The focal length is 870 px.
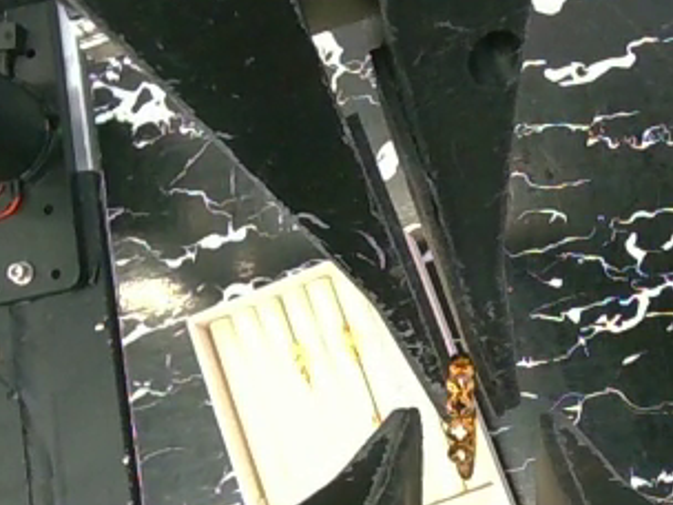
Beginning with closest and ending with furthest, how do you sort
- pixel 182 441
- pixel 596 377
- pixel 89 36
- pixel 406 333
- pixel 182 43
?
pixel 182 43 < pixel 406 333 < pixel 596 377 < pixel 182 441 < pixel 89 36

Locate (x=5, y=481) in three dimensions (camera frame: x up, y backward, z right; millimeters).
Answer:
(-136, -539, -192)

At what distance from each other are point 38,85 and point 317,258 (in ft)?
0.670

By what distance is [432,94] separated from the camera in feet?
0.374

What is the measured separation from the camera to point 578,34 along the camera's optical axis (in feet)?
1.638

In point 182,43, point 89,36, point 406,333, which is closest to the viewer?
point 182,43

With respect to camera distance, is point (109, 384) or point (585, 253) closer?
point (585, 253)

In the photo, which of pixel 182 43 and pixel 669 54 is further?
pixel 669 54

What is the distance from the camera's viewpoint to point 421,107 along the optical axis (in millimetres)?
115

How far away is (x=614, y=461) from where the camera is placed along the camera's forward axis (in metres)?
0.450

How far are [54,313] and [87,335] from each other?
0.084 ft

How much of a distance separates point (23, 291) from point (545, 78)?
33.4 centimetres

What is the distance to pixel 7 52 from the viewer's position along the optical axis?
572 mm

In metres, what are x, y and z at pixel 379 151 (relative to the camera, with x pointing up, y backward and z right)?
(0.059, -0.519, 0.027)

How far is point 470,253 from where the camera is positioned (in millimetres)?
136

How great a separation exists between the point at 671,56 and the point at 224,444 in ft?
1.118

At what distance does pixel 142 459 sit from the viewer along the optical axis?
522 mm

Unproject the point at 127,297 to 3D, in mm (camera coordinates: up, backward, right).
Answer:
(-28, -544, -122)

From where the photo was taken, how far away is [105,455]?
0.528m

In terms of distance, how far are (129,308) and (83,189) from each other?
0.079 m

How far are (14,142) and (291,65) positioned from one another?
0.464 metres

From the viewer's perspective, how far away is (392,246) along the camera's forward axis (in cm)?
13.4

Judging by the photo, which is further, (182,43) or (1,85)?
(1,85)
